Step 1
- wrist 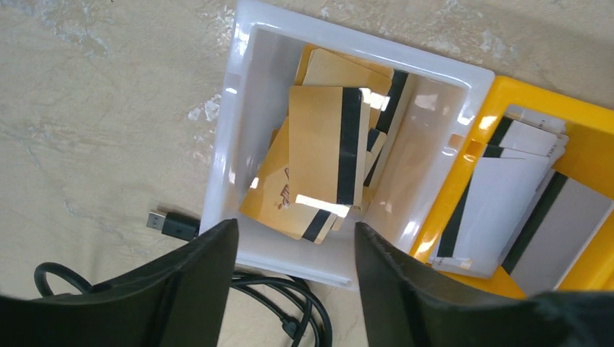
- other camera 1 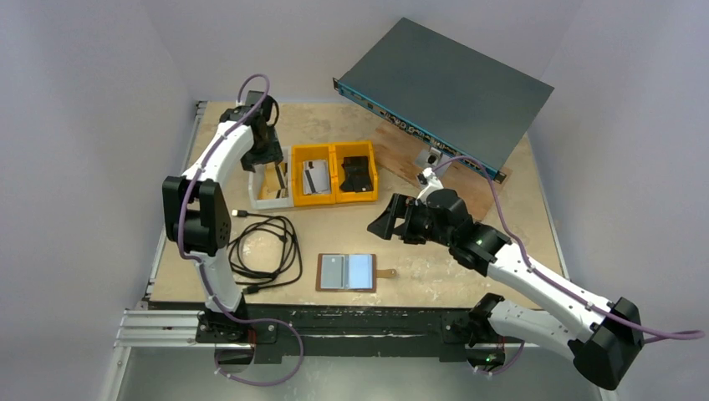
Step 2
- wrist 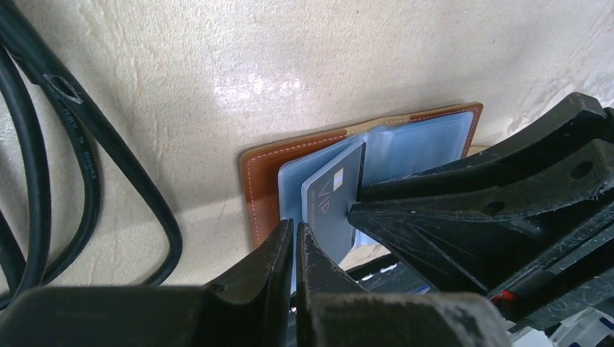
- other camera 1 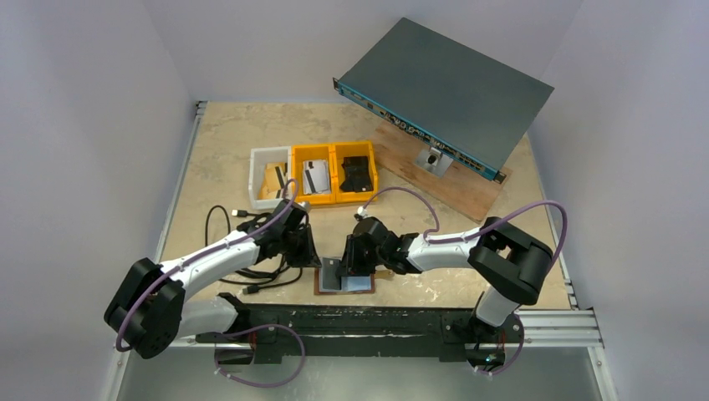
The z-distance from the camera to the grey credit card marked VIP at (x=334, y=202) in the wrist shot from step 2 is 16.7 cm.
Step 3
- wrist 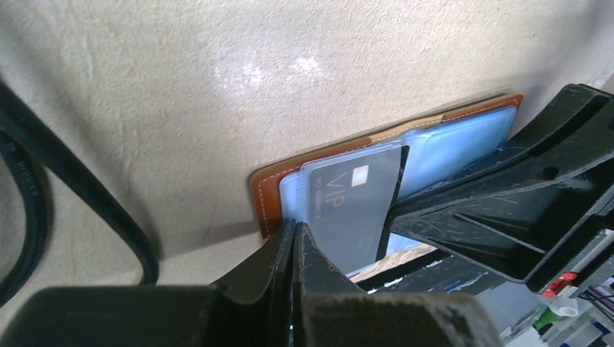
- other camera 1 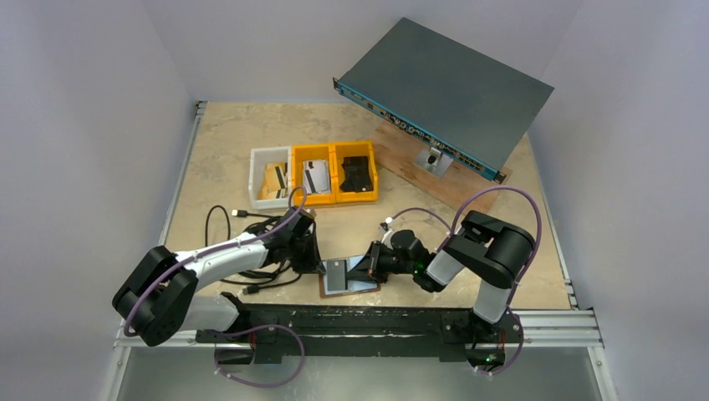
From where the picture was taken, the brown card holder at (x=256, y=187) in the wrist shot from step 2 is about 15.8 cm away.
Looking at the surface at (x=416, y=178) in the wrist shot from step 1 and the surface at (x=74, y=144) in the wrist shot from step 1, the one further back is the surface at (x=74, y=144) in the wrist shot from step 1.
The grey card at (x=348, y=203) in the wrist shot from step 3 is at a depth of 15.8 cm.
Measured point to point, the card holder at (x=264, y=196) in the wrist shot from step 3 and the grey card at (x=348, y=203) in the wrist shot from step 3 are 4.7 cm apart.
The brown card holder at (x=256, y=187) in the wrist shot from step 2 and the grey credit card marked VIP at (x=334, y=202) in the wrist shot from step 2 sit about 4.2 cm from each other.
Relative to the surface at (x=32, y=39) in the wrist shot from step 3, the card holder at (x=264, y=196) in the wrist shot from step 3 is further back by 5.9 cm.
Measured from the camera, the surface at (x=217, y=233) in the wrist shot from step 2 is 16.6 cm away.
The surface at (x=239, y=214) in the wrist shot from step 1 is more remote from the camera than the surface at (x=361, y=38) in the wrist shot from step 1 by 10.7 cm.
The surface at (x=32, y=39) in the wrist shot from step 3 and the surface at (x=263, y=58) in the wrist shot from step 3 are 5.9 cm apart.
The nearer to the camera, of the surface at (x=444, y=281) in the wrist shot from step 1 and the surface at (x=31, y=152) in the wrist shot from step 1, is the surface at (x=444, y=281) in the wrist shot from step 1.
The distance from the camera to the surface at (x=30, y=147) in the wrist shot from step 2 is 9.2 cm.
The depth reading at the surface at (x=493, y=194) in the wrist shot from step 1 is 22.6 cm.
